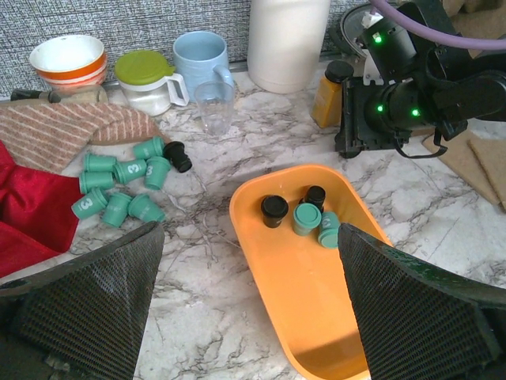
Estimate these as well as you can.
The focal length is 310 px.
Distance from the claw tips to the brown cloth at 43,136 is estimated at 44.0 cm.
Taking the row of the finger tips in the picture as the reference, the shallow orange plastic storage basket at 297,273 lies below it.
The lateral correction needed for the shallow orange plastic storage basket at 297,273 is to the right.
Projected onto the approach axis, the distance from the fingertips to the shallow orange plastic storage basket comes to 9.1 cm.
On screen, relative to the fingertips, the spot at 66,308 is lower.
